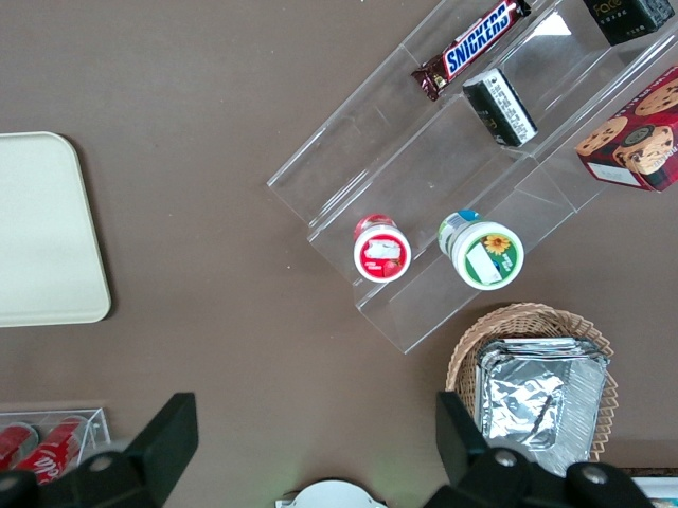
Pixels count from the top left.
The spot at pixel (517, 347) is 74 millimeters above the work surface.
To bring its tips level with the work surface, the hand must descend 410 millimeters.
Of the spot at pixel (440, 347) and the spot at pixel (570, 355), the spot at pixel (440, 347) is lower.
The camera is 544 millimeters above the work surface.
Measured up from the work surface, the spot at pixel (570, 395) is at 57 millimeters.
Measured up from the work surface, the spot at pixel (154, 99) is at 0 millimeters.
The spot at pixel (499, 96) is 143 millimeters above the work surface.
